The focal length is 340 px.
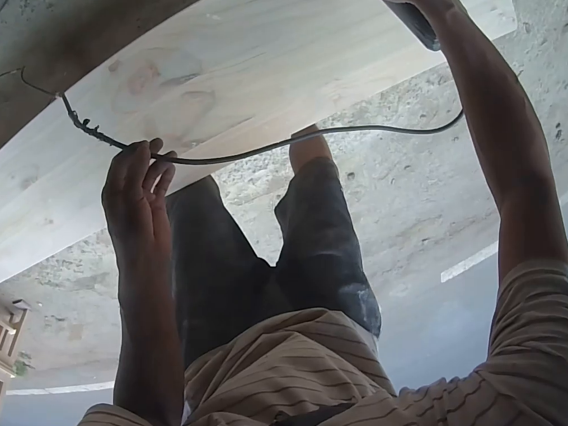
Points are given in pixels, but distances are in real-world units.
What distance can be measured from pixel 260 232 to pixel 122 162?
1106mm

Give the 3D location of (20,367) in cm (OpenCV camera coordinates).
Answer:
(-228.7, 149.1, 217.8)

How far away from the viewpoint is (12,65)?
78.7cm

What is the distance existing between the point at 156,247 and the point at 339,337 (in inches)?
11.58

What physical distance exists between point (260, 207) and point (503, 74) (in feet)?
3.75

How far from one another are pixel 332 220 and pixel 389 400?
1.380ft

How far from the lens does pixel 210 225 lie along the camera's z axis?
2.139 feet

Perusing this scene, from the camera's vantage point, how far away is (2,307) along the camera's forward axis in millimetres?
1581

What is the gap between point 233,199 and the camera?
1.30 m

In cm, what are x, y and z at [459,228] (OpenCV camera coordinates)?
(92.3, 9.8, 163.7)

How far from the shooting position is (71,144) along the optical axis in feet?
1.96

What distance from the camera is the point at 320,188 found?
67.4cm

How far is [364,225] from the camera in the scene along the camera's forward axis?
4.994 ft

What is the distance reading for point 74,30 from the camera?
79.0 centimetres

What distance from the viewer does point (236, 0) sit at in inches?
19.47

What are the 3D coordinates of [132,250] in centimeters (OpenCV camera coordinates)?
(-15.9, 4.3, 33.8)
